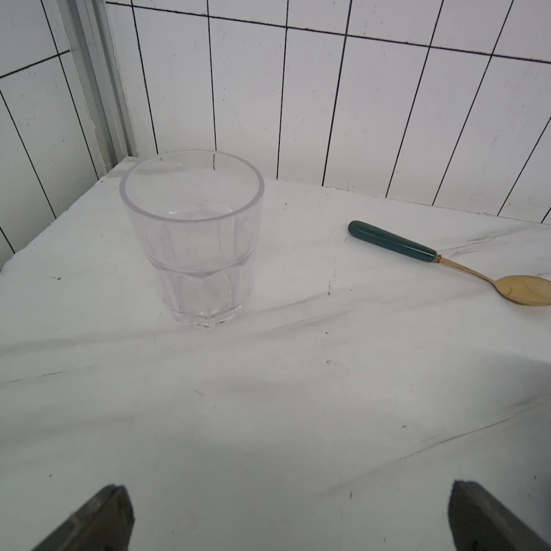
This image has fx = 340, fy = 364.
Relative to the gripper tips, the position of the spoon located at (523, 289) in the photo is higher.
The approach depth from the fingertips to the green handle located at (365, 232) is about 260 mm.
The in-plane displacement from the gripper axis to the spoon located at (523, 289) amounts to 208 mm to the right and 32 mm down.
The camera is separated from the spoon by 289 mm.
